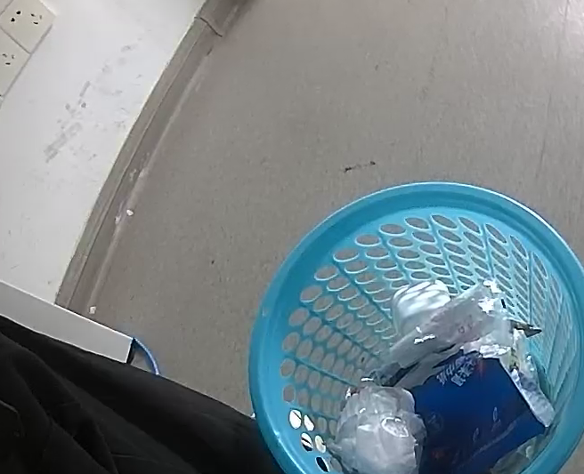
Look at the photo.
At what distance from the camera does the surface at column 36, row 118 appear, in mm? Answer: 815 mm
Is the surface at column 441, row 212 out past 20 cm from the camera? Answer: Yes
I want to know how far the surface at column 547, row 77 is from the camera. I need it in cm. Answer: 70.8 cm
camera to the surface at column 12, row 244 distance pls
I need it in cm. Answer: 80.2 cm
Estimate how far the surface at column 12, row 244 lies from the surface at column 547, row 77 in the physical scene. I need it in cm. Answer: 84.4 cm
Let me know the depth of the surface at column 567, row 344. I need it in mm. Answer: 376 mm
